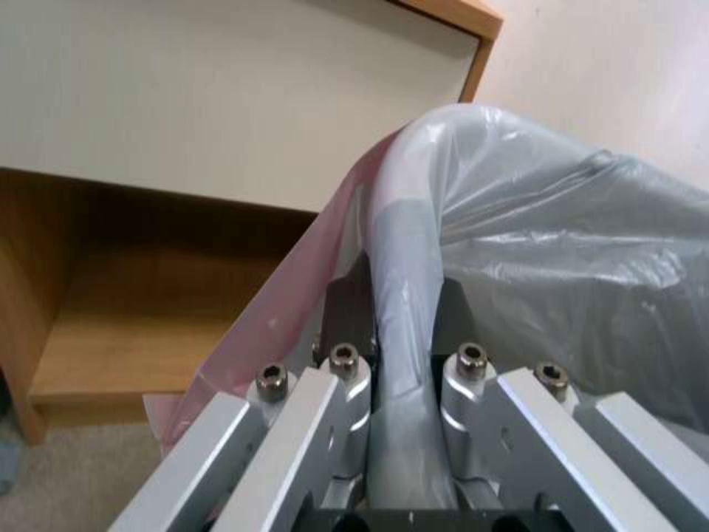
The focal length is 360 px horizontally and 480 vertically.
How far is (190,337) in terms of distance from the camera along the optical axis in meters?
0.471

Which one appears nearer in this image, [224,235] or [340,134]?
[340,134]

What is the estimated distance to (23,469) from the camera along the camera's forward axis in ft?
1.269

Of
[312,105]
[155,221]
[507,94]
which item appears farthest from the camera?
[507,94]

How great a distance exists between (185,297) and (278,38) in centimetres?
34.9

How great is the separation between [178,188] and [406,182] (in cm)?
24.2

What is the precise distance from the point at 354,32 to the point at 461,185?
17.4 centimetres

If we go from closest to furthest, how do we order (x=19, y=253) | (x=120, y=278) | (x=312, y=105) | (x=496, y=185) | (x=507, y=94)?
(x=496, y=185), (x=312, y=105), (x=19, y=253), (x=120, y=278), (x=507, y=94)

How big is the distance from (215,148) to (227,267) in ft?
0.992

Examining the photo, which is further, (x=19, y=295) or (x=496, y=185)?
(x=19, y=295)

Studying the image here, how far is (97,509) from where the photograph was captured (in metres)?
0.388

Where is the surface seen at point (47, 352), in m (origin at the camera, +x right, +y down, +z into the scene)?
(-0.348, 0.072, 0.400)

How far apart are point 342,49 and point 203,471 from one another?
25.3 centimetres

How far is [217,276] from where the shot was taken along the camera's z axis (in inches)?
21.56

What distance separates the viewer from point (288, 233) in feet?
2.175

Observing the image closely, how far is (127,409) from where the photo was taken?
43.0 centimetres

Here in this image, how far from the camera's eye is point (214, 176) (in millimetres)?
298

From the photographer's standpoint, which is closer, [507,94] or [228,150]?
[228,150]

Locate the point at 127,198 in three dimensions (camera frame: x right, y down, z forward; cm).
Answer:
(-37.2, -8.4, 57.9)

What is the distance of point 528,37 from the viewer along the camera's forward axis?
0.708 m

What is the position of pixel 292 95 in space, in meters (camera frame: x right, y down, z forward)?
(-0.049, -0.100, 0.279)

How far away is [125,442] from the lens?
1.423 ft

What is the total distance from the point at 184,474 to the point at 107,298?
492mm
